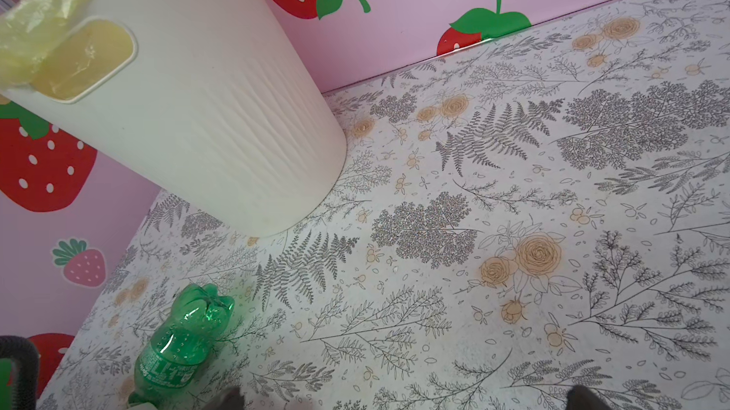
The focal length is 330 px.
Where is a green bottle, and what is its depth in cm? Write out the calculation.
Position in the image: (177, 352)
Edges: (154, 333), (201, 364)
Size in pixels = √((201 - 154)² + (364 - 333)²) = 56 px
Real size ≈ 6.0 cm
Distance from the camera = focal length × real size / size in pixels = 330 × 6.0 / 56 = 35.4 cm
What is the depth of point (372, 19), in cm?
53.2
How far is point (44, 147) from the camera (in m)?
0.59
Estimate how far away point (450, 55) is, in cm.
52.2
